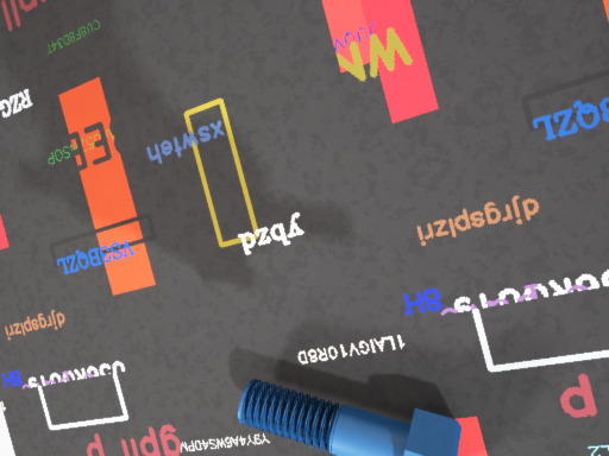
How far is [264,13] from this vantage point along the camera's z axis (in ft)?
0.71

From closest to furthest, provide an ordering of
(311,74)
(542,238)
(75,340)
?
(542,238), (311,74), (75,340)

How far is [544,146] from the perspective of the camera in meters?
0.19

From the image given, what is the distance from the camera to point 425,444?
18.5 cm

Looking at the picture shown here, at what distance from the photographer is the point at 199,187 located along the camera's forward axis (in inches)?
9.34

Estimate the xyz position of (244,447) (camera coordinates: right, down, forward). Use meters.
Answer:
(-0.029, 0.104, 0.243)

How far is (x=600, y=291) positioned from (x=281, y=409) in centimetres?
13.0

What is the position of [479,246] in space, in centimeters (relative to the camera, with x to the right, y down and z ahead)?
(6.8, 0.7, 19.7)

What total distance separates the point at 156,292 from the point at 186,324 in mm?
22

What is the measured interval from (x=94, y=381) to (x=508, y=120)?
0.24 metres

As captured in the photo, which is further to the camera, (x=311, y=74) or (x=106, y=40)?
(x=106, y=40)

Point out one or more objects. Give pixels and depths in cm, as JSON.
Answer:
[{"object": "bolt", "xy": [345, 425], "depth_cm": 20.0}]

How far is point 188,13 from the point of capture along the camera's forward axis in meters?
0.23

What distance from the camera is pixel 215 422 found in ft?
0.81

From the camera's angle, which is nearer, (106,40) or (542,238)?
(542,238)

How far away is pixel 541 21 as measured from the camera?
182 millimetres

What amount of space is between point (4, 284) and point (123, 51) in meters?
0.15

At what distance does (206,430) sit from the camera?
25.0cm
